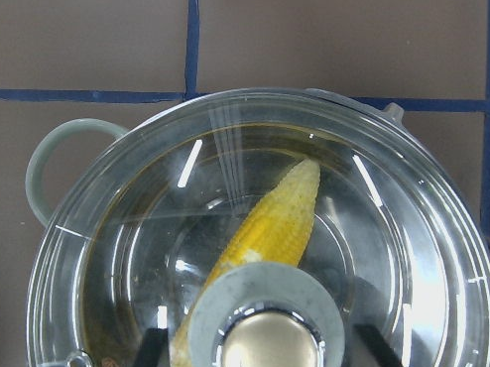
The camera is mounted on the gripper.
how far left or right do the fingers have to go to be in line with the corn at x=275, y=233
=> Best guess: 18mm right.
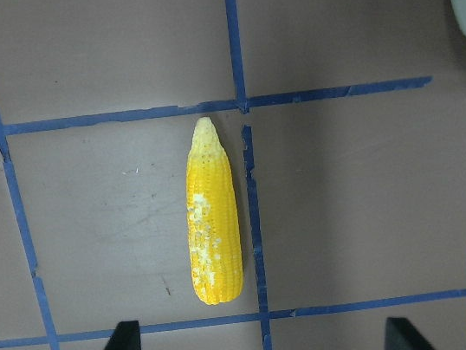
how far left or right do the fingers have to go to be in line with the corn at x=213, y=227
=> Best guess: 27mm left.
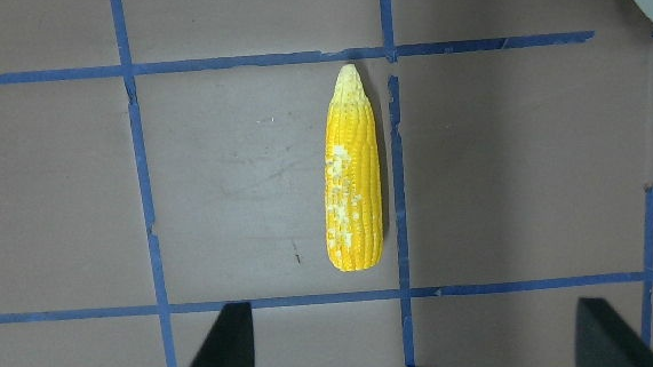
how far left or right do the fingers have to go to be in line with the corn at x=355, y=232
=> Best guess: 25mm left.
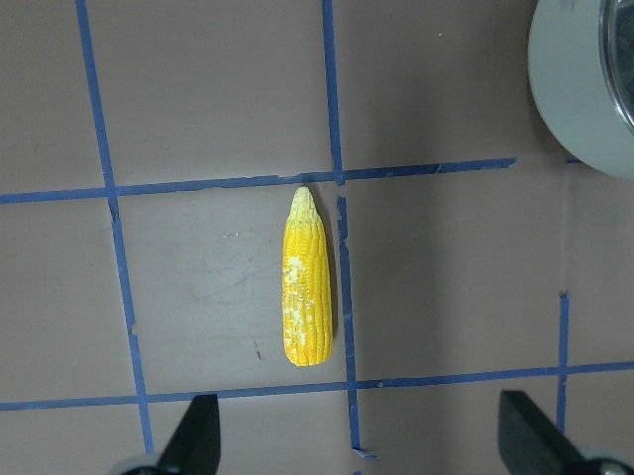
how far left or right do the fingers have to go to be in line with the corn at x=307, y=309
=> Best guess: 25mm left.
